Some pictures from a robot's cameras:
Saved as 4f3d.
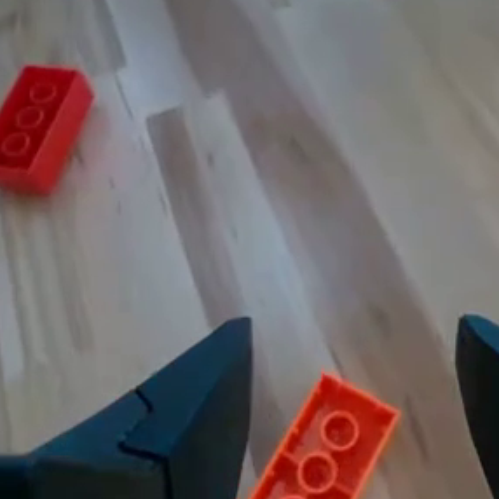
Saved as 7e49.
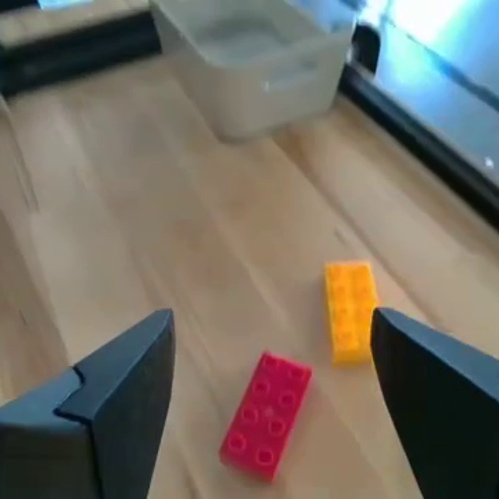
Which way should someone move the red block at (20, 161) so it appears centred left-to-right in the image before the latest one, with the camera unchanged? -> right
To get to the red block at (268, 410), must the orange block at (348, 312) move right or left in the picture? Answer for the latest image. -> left
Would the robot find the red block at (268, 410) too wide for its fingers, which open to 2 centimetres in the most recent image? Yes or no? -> yes
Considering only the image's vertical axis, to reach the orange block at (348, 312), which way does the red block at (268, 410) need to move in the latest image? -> up
